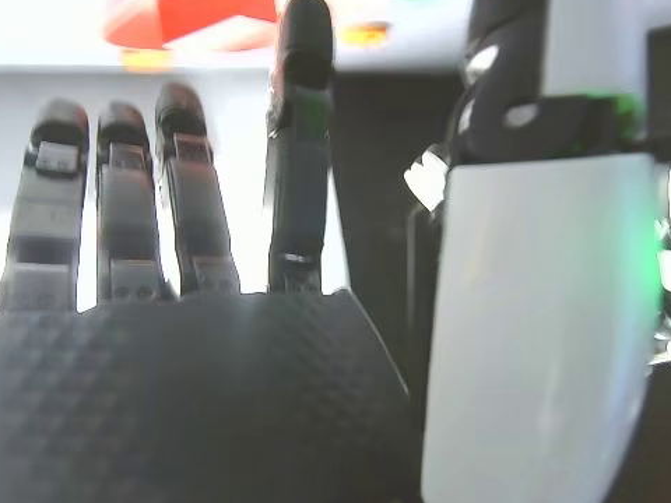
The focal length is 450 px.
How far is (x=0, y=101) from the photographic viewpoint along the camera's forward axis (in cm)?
35.5

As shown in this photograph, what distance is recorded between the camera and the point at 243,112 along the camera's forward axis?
51.0 centimetres

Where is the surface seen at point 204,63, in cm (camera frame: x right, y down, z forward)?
(-12.6, -18.1, 42.7)

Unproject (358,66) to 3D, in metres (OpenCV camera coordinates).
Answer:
(0.028, -0.227, 0.559)

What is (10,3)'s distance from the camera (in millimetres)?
228

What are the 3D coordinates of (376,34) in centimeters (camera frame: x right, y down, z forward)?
(3.4, -18.1, 38.0)

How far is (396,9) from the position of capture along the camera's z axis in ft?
1.138

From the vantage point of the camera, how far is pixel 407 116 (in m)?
0.698

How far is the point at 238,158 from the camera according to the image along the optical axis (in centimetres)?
51.4

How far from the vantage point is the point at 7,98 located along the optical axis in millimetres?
358

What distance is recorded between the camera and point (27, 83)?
1.204 ft

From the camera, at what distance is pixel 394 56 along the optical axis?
0.531 metres
